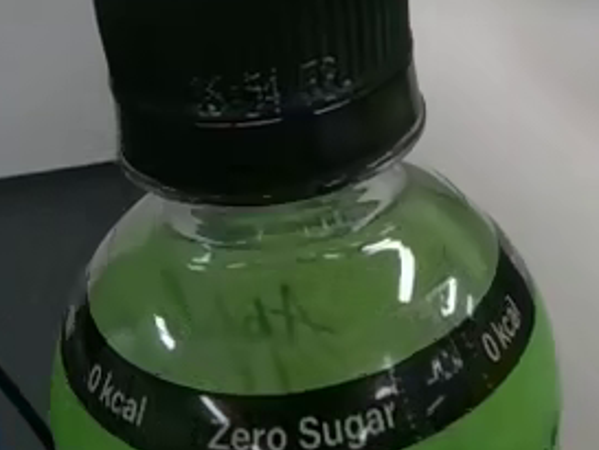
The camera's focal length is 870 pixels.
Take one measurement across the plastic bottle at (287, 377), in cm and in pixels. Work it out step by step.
Real size ≈ 5.5 cm
Edge pixels: (55, 377), (556, 377)
Size in pixels = 556 - 55 = 501 px
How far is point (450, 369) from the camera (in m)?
0.084
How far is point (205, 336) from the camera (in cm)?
8.3
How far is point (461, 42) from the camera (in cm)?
57.4
